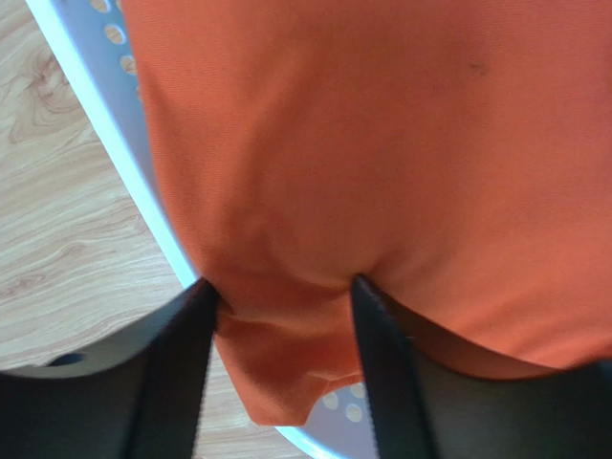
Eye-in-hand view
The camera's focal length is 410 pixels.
how much behind the point at x=286, y=292 is the point at x=20, y=149
1. 7 cm
2. 18 cm
3. 11 cm
4. 28 cm
-> 3
How far does the camera sit from the point at x=389, y=100?
1. 55 cm
2. 35 cm
3. 22 cm
4. 14 cm
-> 4
From this vantage point, how far off is the point at x=522, y=57?
1. 13 cm
2. 21 cm
3. 8 cm
-> 1
How far apart are the point at x=286, y=292 and the point at x=565, y=74 in real space, point to point?
1. 12 cm
2. 6 cm
3. 8 cm
-> 1
